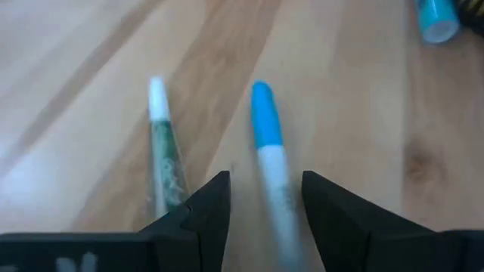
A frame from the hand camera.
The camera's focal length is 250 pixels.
### Is the blue-capped marker seen at column 266, row 154 the wrong answer to 'which is more to the left in this image, the blue-capped marker seen at column 266, row 154 or the green marker seen at column 161, row 143?'
yes

### Splitting the picture with one vertical line so the green marker seen at column 161, row 143 and the blue-capped marker seen at column 266, row 154 land on different sides, which side gets the blue-capped marker seen at column 266, row 154: right or left?
right

